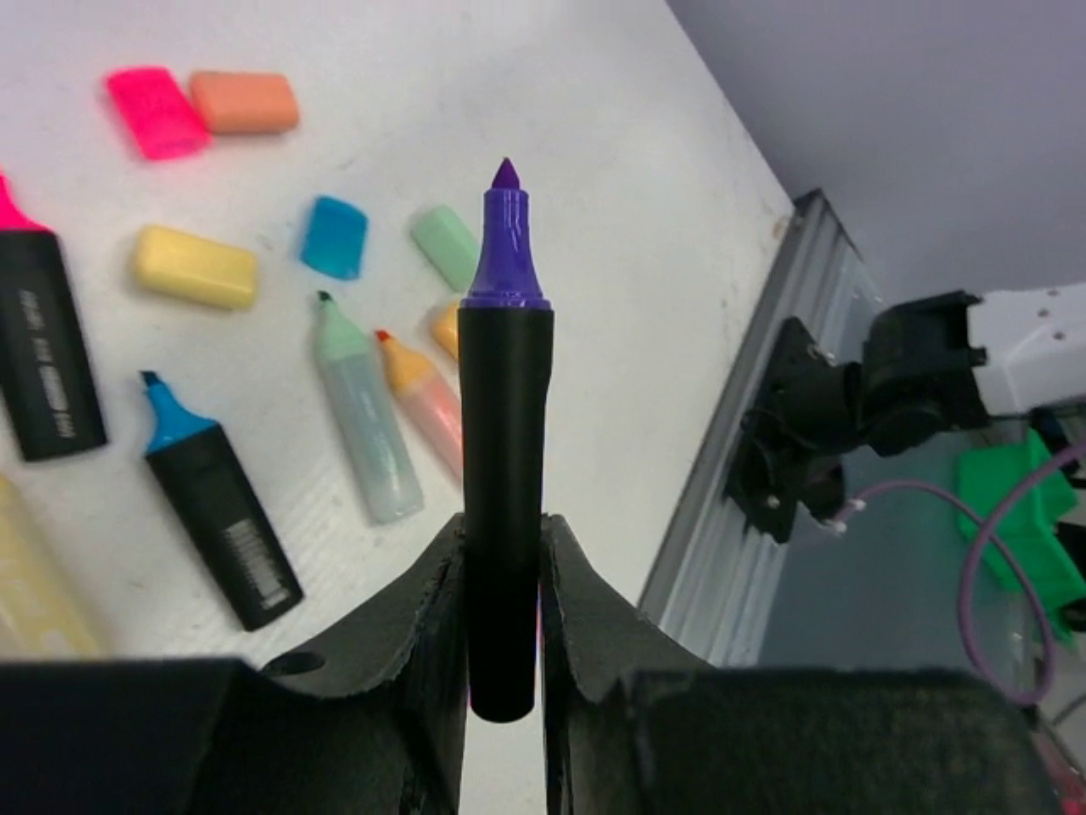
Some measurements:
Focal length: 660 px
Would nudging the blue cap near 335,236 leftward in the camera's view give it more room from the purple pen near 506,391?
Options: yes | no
yes
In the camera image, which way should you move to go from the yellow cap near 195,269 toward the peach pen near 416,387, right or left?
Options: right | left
right
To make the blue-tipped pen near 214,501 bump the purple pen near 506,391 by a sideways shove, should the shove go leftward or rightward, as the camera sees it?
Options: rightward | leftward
rightward
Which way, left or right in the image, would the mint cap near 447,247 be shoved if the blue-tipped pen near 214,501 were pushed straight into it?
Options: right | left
right
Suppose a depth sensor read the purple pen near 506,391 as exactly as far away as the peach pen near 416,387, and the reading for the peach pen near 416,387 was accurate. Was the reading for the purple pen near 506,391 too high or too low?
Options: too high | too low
too high
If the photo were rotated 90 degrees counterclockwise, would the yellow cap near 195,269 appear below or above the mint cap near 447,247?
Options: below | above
below
